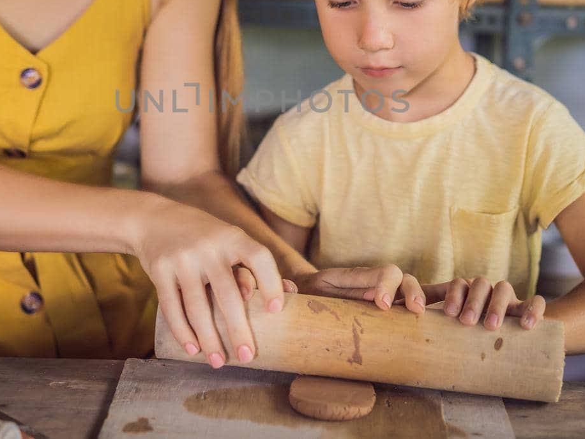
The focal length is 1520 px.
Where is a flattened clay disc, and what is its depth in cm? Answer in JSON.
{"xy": [331, 397], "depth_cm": 105.0}
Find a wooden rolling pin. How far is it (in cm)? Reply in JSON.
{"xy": [394, 348], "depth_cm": 106.6}
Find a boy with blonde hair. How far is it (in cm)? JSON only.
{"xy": [430, 113], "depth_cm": 129.6}
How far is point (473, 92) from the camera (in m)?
1.29
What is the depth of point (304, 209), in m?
1.32
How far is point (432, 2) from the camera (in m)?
1.20
